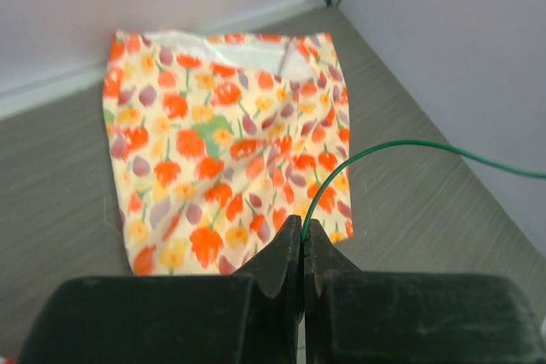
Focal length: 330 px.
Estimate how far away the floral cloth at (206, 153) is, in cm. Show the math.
Real size ≈ 31.4 cm
Edges: (110, 153), (347, 153)
Size in the image = 347 - 110 = 237 px
Depth = focal length · real size / size in the image = 330 · 31.4 / 237 = 43.7 cm
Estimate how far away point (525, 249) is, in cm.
62.4
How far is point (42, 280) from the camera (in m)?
0.321
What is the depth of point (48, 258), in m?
0.330
